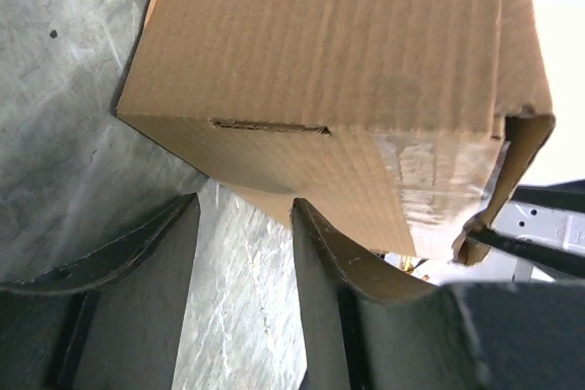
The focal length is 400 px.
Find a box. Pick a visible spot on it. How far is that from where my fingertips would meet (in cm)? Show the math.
Where the fingertips would meet: pixel (242, 205), depth ≈ 14.9 cm
Box: pixel (360, 76), depth ≈ 8.9 cm
Ahead = object depth − fingertip depth = 8.9 − 14.9 = -6.0 cm
Right of the fingertips ≈ 2.9 cm
Down from the fingertips ≈ -3.6 cm
Straight-line distance = √(ahead² + right² + down²) = √((-6.0)² + 2.9² + (-3.6)²) = 7.6 cm
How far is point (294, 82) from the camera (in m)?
0.094
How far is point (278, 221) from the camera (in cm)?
22.8
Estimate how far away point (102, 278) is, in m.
0.073
